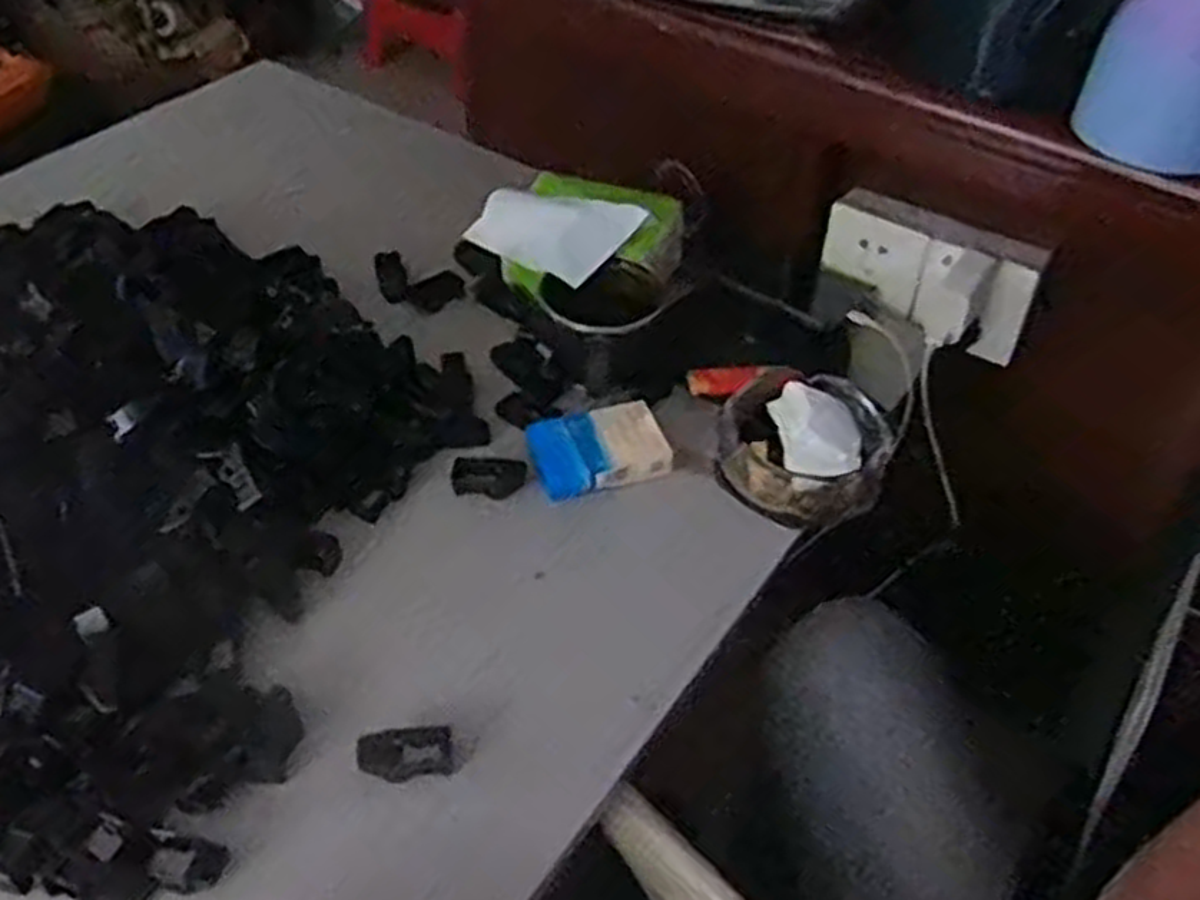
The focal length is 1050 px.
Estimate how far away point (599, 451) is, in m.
0.719
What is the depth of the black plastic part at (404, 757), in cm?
56.4
